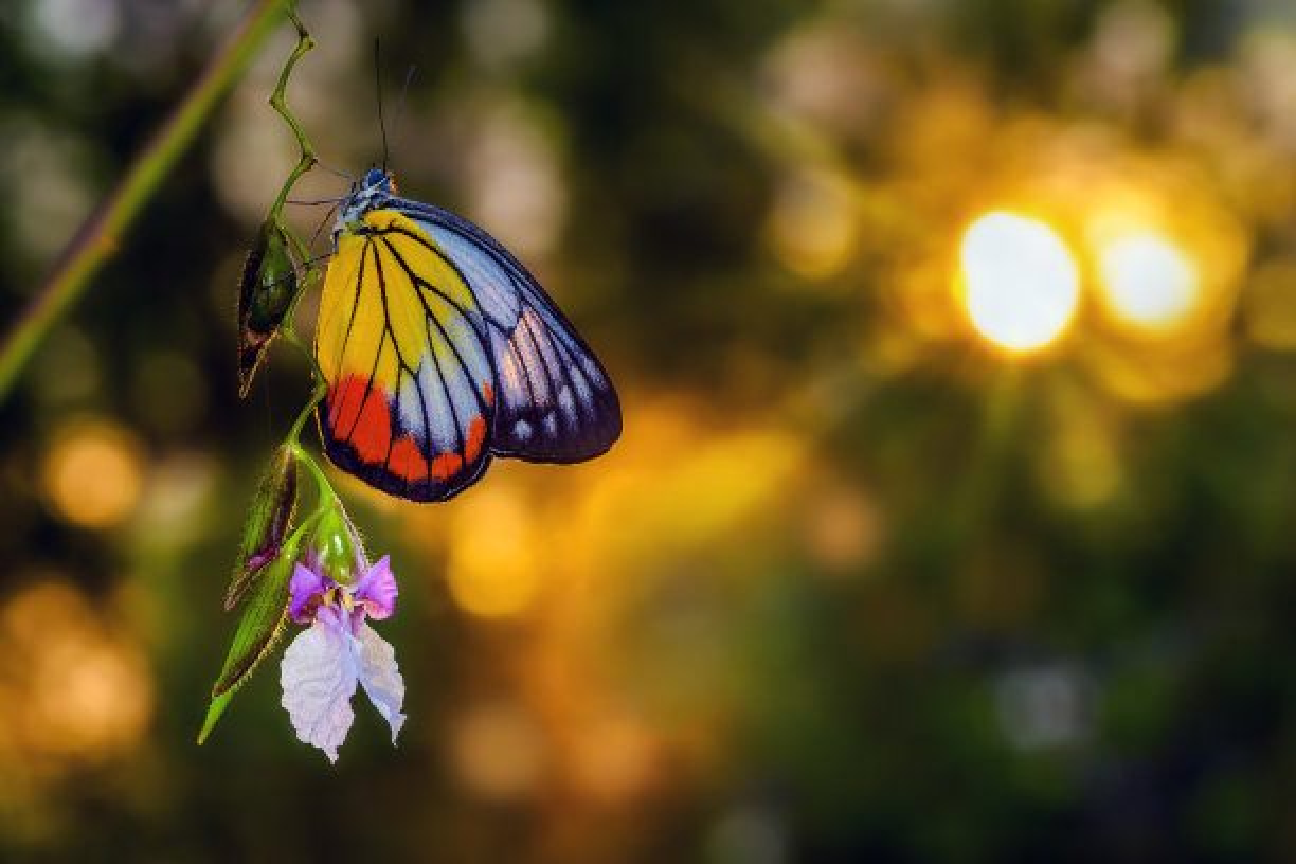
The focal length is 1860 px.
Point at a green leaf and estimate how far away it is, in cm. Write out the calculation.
Location: (255, 632)
Edges: (200, 742), (295, 543)
Size in pixels = sqrt((295 - 200)**2 + (742 - 543)**2) = 221 px
Actual size ~ 2.3 cm
Distance from the camera = focal length * actual size / size in pixels = 1860 * 2.3 / 221 = 19.4 cm
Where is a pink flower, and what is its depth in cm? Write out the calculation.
Location: (339, 653)
Edges: (333, 761), (361, 553)
Size in pixels = sqrt((361 - 333)**2 + (761 - 553)**2) = 210 px
Actual size ~ 2.1 cm
Distance from the camera = focal length * actual size / size in pixels = 1860 * 2.1 / 210 = 18.6 cm
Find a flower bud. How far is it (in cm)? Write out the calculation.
Location: (263, 297)
Edges: (244, 394), (276, 225)
Size in pixels = sqrt((276 - 244)**2 + (394 - 225)**2) = 172 px
Actual size ~ 1.7 cm
Distance from the camera = focal length * actual size / size in pixels = 1860 * 1.7 / 172 = 18.4 cm
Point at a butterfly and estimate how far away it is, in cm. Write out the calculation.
Location: (443, 354)
Edges: (333, 231), (545, 460)
Size in pixels = sqrt((545 - 333)**2 + (460 - 231)**2) = 312 px
Actual size ~ 3.5 cm
Distance from the camera = focal length * actual size / size in pixels = 1860 * 3.5 / 312 = 20.9 cm
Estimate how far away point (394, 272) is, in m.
0.218
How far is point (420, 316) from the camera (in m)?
0.211
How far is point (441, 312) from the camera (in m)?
0.217
